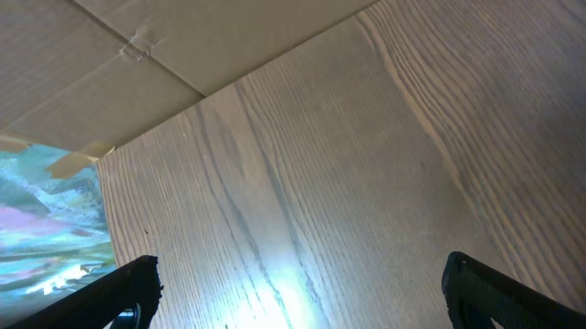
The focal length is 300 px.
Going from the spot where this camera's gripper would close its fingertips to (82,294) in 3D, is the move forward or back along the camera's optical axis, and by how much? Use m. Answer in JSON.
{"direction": "back", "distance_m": 0.027}

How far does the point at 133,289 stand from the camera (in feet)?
0.267

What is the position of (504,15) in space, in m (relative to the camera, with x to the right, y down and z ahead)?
(0.248, -0.176, 0.347)

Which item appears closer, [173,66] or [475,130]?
[475,130]

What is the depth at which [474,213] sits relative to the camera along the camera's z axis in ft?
1.019

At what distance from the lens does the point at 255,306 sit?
0.350 metres

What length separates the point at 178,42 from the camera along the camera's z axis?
1.091 ft

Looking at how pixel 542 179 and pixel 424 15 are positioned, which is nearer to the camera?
pixel 542 179

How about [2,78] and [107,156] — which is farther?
[107,156]

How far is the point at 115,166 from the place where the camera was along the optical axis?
0.453 metres

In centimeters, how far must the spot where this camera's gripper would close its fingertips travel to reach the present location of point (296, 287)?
26.9

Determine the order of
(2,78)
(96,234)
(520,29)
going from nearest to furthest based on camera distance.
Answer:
(2,78) < (520,29) < (96,234)

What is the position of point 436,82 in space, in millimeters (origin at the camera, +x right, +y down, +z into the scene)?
(168, -98, 352)

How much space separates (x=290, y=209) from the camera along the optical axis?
1.195ft

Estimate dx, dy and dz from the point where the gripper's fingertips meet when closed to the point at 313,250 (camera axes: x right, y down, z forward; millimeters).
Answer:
(22, 66, 251)

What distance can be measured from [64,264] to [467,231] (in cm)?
55.1

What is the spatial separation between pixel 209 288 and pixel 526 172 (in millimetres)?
383

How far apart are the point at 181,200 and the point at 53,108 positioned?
18.3 centimetres

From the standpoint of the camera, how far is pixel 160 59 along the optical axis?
34.5cm

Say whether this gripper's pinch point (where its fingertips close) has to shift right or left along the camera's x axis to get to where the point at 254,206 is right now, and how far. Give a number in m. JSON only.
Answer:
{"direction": "left", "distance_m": 0.051}

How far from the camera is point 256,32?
36.4 cm

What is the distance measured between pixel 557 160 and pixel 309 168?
261 millimetres

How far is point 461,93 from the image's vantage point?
0.341m

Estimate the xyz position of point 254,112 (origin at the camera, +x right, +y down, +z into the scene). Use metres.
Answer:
(-0.056, -0.072, 0.408)

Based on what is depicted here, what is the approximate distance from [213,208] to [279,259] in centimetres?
11.1

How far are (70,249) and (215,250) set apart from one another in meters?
0.248

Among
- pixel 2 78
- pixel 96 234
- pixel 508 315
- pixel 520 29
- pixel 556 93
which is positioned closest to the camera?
pixel 508 315
